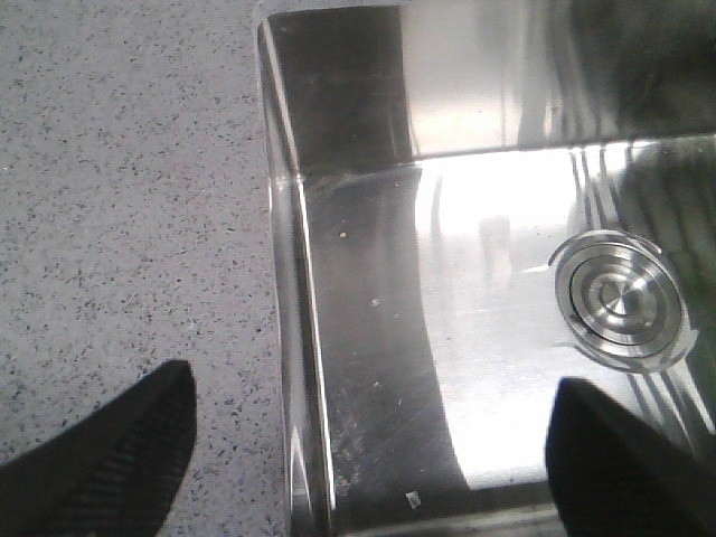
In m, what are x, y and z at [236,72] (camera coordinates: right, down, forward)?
(-0.067, -0.109, 0.348)

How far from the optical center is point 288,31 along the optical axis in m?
0.330

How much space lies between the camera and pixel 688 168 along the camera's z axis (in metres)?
0.545

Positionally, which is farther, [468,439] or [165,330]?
[468,439]

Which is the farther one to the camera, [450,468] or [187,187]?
[450,468]

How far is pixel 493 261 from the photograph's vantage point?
1.646ft

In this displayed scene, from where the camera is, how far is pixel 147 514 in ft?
0.297

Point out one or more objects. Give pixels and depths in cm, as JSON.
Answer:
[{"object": "speckled grey countertop", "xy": [123, 201], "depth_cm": 30.8}]

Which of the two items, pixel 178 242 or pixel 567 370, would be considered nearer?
pixel 178 242

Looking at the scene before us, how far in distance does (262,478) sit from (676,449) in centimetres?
20.2

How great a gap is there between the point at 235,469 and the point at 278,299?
0.265 feet

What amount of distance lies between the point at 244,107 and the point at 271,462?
0.666 ft

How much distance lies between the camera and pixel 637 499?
8.0 cm

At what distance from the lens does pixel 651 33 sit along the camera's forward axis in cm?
44.8

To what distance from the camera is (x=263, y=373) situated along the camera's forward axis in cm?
26.5

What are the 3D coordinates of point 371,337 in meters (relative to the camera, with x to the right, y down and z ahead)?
(0.025, 0.079, 0.469)

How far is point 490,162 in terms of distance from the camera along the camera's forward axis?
0.556m

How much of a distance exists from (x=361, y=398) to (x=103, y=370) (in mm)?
235
